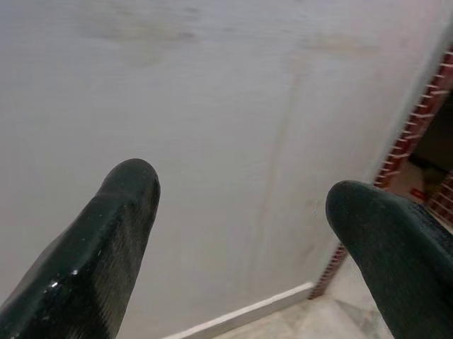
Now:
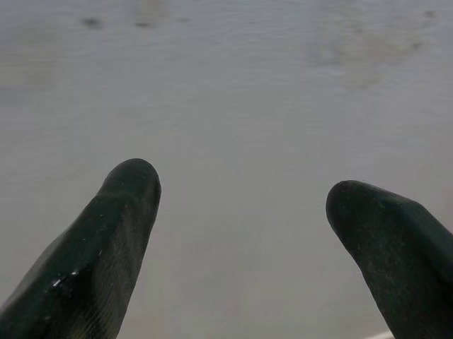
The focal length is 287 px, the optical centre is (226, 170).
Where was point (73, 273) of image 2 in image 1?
on the gripper
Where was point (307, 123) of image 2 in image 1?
[58, 73]
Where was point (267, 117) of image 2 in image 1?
[11, 63]
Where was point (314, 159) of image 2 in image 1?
[79, 108]
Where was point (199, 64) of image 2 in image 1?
out of view
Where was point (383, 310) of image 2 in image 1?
on the gripper
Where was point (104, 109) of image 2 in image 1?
out of view
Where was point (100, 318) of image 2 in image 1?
on the gripper
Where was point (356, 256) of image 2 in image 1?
on the gripper
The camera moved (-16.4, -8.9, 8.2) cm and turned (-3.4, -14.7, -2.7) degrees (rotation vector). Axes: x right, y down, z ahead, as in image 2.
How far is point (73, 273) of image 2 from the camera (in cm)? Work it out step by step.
In image 1: it moves with the camera, so can't triangulate
Depth by eye ≈ 5.4 cm
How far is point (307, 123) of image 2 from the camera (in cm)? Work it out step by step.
In image 1: (58, 73)
Lens distortion: small
Without the rotation = (58, 73) rotated by (3.4, 14.7, 2.7) degrees = (148, 59)
Disparity in x = 148 - 307 = -159 px
Pixels from centre = 148 - 226 = -78 px
Depth = (focal length × move right - pixels from centre × move ahead) / disparity = (287 × (-16.4) - (-78) × 8.2) / (-159) = (-4706.8 - (-639.6)) / (-159) = -4067.2 / (-159) = 25.6 cm
